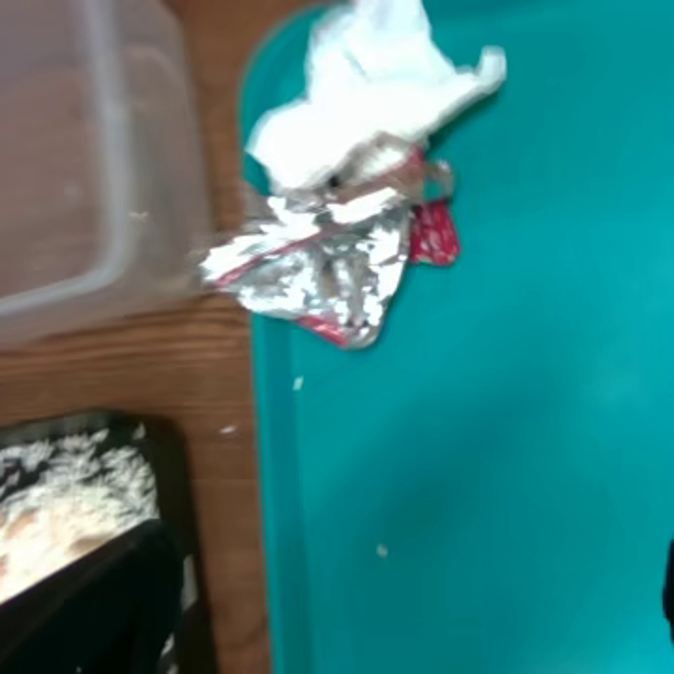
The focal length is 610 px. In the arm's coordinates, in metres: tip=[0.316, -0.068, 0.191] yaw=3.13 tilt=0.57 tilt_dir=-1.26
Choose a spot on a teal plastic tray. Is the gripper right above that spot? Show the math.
Teal plastic tray: pixel (661, 371)
Where the gripper would land: (503, 442)
Offset right in the picture ≈ 0.072 m
Offset up in the picture ≈ 0.034 m
Picture right, in the arm's axes = (cos(yaw), sin(yaw)) = (cos(3.13), sin(3.13)) = (-1.000, 0.012)
Picture up, in the arm's axes = (-sin(yaw), cos(yaw)) = (-0.012, -1.000)
Move = offset right * picture right + offset up * picture up = 0.072 * (-1.000, 0.012) + 0.034 * (-0.012, -1.000) = (-0.072, -0.033) m
Goal = tip + move = (0.316, -0.068) + (-0.072, -0.033) = (0.244, -0.101) m
Length of the move = sqrt((-0.072)^2 + (-0.033)^2) = 0.079 m
Lined up (within 0.02 m)? 0.079 >= 0.02, so no
